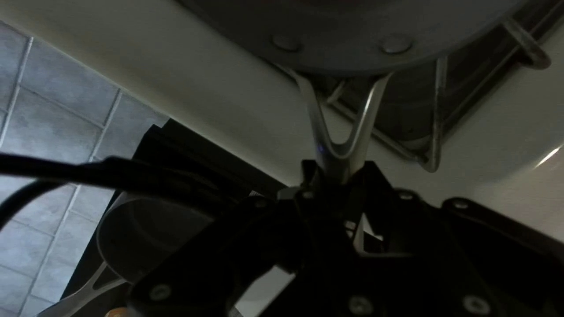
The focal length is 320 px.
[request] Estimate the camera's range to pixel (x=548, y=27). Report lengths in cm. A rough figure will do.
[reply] 24
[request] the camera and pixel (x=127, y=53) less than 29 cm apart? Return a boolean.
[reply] true
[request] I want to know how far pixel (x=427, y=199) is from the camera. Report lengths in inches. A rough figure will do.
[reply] 12
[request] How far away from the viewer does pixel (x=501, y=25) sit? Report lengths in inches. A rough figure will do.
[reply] 9
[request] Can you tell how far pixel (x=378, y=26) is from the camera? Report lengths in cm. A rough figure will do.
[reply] 16
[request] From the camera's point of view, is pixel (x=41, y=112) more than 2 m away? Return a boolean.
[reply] false
